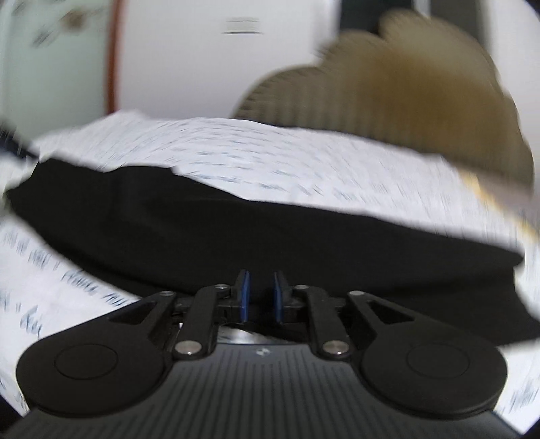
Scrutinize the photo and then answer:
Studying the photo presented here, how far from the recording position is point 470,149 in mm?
1063

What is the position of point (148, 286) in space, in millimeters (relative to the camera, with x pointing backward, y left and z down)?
(-166, 82, 54)

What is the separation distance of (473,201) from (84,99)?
1697 mm

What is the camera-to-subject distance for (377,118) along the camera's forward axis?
1081 mm

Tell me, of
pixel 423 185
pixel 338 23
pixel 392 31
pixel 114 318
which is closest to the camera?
pixel 114 318

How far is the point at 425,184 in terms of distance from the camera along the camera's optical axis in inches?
18.97

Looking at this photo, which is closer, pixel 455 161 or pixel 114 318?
pixel 114 318

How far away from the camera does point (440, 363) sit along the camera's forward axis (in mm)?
41

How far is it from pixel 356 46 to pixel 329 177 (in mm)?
955

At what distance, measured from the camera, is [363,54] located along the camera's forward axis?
0.956m

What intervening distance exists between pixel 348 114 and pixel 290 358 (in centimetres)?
123.2

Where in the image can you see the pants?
(236, 230)

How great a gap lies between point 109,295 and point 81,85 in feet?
4.576

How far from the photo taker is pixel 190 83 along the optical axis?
3.815 ft

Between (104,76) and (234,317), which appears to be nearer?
(234,317)

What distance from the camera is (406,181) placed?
470mm

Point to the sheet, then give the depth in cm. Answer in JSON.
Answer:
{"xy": [304, 162], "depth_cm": 50.1}

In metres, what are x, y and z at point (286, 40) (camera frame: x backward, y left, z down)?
(-1.021, -0.126, -0.844)

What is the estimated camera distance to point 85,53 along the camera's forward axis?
90.1 centimetres
